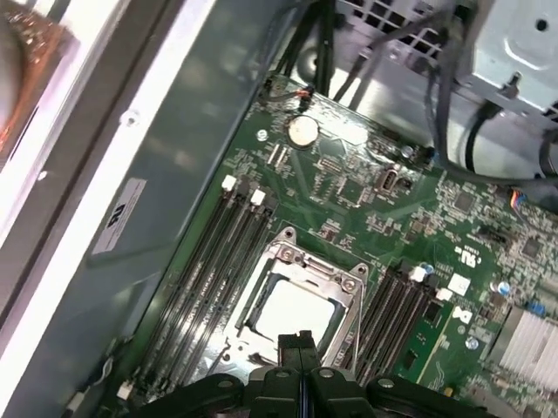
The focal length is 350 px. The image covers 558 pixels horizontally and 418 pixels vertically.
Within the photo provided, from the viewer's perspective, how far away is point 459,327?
239 millimetres

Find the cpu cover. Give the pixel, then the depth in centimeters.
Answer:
(353,295), 23.0 centimeters

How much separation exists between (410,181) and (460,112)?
73 mm

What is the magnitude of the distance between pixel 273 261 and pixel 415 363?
0.357 ft

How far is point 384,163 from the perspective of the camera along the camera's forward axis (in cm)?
23.8

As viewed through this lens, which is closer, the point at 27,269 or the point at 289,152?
the point at 27,269

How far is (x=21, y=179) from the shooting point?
25.3 cm

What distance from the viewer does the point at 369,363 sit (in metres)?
0.233

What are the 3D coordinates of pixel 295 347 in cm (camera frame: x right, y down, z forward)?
(0.7, 5.4, 13.9)

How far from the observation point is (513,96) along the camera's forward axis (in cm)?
15.9

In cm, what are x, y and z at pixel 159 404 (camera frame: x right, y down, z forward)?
(-3.2, 5.2, 9.2)

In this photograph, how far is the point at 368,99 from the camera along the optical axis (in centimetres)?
25.3

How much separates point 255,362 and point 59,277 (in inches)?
6.79

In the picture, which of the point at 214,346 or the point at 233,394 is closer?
the point at 233,394

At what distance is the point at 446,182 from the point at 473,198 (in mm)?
22

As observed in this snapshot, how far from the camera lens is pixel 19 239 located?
8.3 centimetres

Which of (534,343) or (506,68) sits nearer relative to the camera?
(506,68)

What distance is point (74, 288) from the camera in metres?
0.090
